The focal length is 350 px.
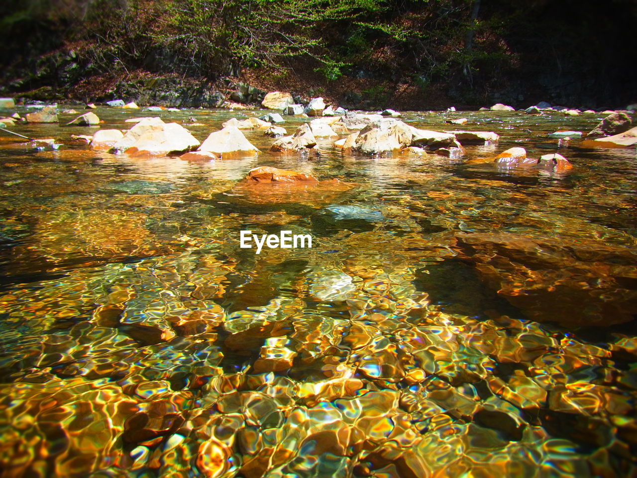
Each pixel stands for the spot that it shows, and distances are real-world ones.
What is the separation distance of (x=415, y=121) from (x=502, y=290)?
1181 centimetres

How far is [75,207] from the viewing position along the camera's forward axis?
9.25 ft

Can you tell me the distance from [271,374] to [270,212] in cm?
182

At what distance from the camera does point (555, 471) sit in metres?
0.82

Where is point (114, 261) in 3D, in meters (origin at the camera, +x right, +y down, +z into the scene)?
(-1.10, 0.12, 1.90)

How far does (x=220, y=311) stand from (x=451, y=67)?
24782 millimetres

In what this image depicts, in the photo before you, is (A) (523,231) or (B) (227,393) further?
(A) (523,231)

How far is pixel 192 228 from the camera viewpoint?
2.41m

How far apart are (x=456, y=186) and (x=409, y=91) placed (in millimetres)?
20212

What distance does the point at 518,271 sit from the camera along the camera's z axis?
1.79 m

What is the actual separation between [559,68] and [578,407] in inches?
1057

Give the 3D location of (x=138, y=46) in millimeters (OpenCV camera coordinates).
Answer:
(-10008, -10728, 19469)

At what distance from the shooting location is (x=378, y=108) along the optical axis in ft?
64.4

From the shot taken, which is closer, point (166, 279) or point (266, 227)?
point (166, 279)

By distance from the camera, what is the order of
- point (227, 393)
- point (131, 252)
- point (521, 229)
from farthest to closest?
point (521, 229) → point (131, 252) → point (227, 393)

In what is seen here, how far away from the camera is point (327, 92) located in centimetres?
2222

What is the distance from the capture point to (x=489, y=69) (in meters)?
21.7

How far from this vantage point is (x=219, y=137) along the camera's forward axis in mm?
5895

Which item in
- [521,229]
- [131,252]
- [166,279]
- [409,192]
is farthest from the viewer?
[409,192]

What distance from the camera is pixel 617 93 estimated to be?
62.8 feet

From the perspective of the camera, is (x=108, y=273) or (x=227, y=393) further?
(x=108, y=273)

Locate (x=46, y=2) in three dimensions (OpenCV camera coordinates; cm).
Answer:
(-88, -77, 114)

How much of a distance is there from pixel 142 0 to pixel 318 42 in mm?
22731
